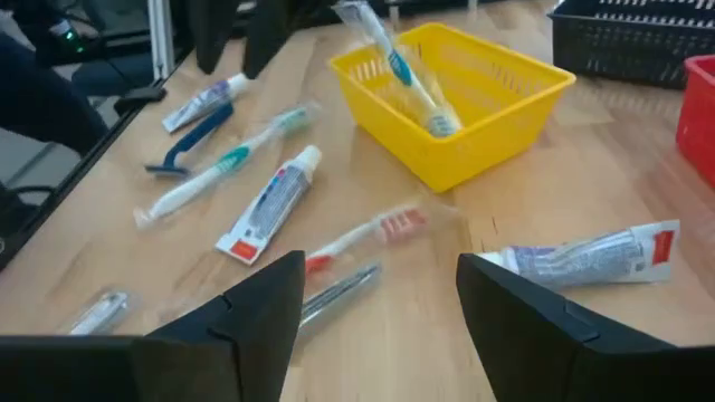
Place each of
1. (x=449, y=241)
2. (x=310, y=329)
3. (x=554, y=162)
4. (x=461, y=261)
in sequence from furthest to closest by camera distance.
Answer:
(x=554, y=162) > (x=449, y=241) > (x=310, y=329) > (x=461, y=261)

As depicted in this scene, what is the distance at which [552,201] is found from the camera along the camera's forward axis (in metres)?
0.23

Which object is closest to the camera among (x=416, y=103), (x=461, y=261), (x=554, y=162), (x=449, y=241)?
(x=461, y=261)

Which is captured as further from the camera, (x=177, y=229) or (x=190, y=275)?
(x=177, y=229)

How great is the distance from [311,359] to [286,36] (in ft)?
0.59

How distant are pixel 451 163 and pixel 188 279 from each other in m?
0.19

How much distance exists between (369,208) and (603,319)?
195mm

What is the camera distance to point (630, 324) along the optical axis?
0.572ft

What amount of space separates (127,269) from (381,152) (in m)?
0.21

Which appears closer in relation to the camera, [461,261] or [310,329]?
[461,261]

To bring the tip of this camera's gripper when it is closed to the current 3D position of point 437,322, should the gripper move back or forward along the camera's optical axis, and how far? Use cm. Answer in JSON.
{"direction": "forward", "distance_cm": 8.1}

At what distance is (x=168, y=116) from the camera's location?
0.41m

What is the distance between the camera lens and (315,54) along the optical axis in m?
0.47

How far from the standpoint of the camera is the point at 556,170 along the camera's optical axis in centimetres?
25.4

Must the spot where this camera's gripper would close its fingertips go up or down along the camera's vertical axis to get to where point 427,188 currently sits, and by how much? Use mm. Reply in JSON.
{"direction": "up", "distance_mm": 29}

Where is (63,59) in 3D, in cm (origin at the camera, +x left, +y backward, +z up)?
(47.8, -59.1, 23.6)

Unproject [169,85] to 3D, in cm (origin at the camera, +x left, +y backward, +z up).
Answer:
(24.1, -46.9, 15.3)

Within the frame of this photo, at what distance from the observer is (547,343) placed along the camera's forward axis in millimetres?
66

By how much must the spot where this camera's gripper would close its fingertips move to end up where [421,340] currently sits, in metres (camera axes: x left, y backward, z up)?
(-0.024, -0.076, -0.051)

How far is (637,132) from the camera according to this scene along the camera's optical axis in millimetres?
269

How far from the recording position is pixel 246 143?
322 mm

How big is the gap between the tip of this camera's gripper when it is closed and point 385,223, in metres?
0.13

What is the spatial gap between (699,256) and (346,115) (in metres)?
0.27

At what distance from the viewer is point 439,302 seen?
7.80 inches

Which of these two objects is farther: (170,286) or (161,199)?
(161,199)

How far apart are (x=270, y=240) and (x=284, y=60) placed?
304mm

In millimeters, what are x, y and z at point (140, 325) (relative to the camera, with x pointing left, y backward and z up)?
(129, -217, -74)
